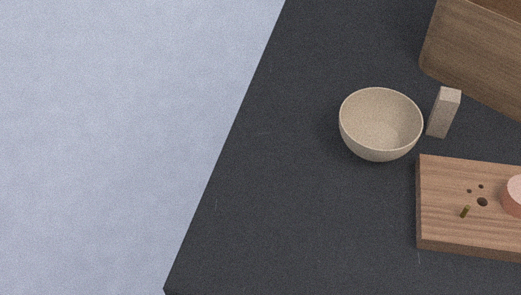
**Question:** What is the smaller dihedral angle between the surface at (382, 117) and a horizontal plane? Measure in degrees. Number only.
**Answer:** 50

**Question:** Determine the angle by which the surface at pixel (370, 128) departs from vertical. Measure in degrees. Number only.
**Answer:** 90

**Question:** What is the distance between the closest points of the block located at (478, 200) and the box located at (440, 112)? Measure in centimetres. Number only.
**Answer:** 4.6

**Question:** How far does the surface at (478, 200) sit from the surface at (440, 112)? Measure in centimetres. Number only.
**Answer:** 11.5

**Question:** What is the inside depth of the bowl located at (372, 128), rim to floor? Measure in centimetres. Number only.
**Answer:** 4.4

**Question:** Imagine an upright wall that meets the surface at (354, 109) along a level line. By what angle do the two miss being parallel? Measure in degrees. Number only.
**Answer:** 23

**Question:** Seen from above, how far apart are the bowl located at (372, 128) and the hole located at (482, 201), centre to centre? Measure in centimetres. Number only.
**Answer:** 14.7

